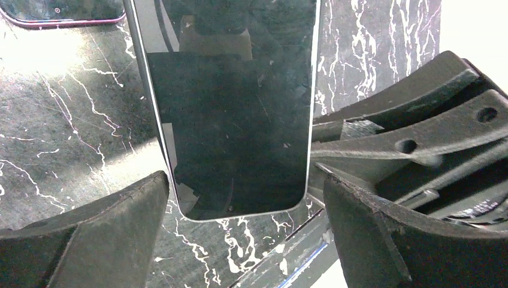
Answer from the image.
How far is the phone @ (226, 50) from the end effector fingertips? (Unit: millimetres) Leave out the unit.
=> 75
